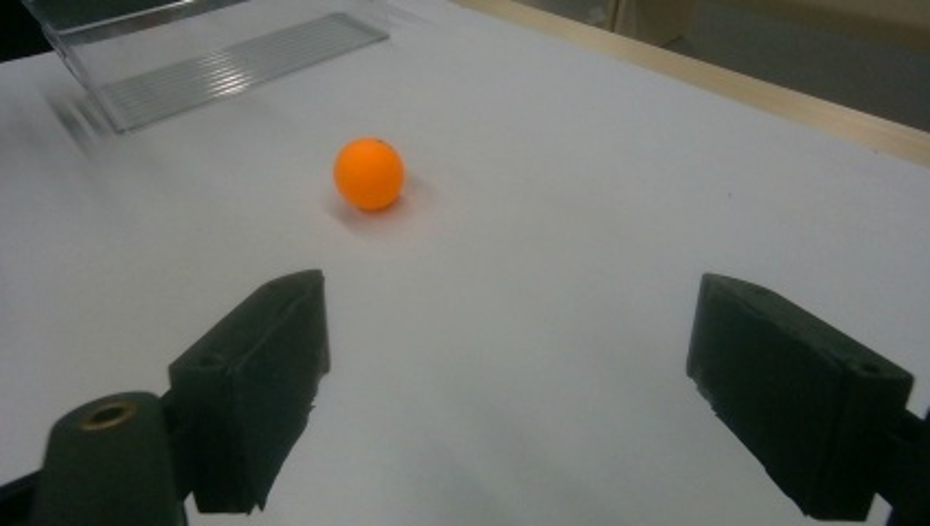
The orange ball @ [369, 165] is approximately 3.8 cm in width.
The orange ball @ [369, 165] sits 26.0 cm from the camera.
